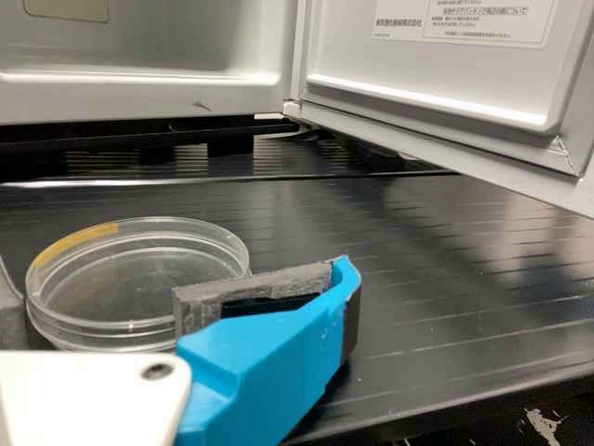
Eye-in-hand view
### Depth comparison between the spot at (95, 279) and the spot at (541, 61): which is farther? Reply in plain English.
It's the spot at (541, 61).

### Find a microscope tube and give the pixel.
This photo doesn't show any microscope tube.

